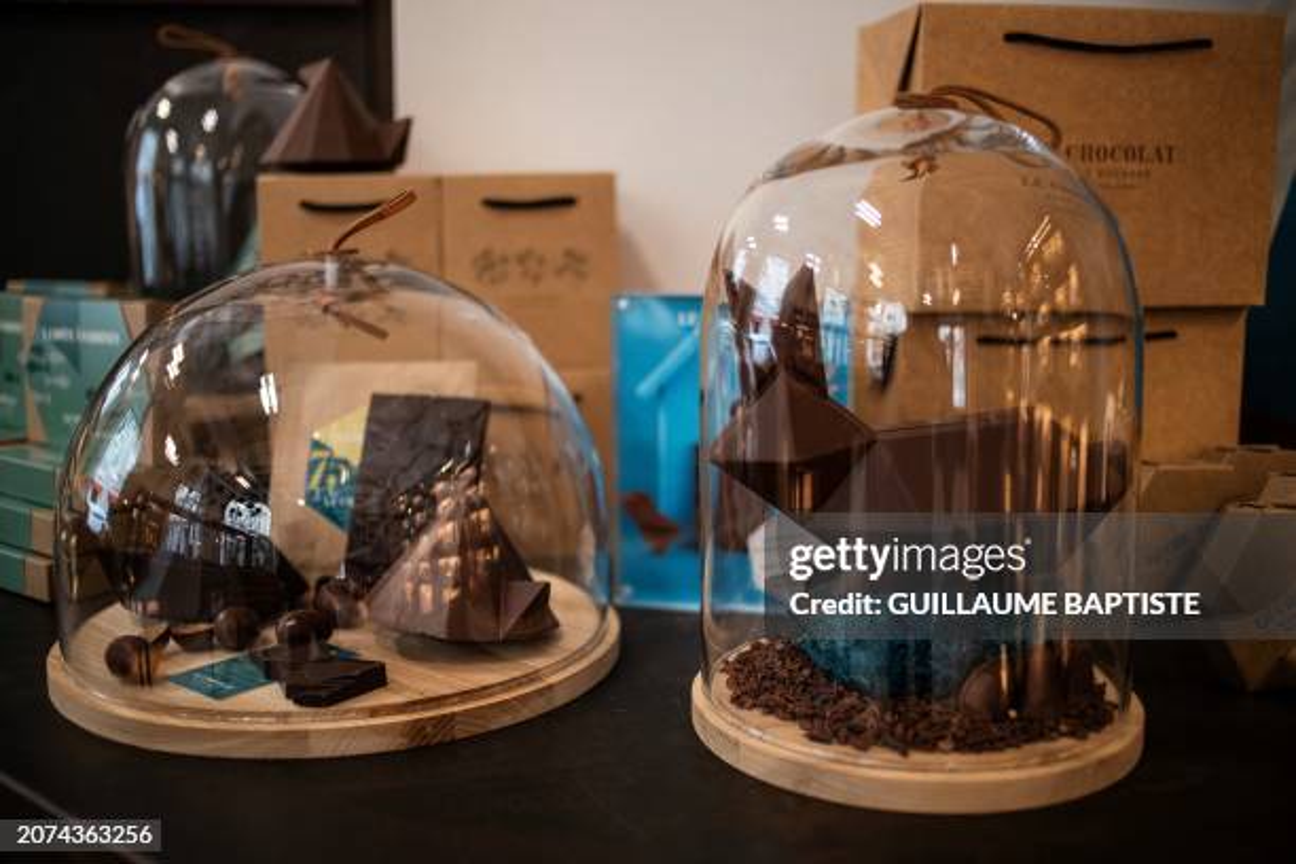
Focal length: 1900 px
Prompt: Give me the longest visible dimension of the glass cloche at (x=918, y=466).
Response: 11.8 in

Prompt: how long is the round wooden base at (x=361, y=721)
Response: 9.8 in

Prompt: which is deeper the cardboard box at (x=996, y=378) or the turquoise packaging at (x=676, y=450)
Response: the turquoise packaging

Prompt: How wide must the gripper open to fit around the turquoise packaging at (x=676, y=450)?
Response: 5.3 in

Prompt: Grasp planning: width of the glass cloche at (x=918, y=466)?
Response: 7.3 in

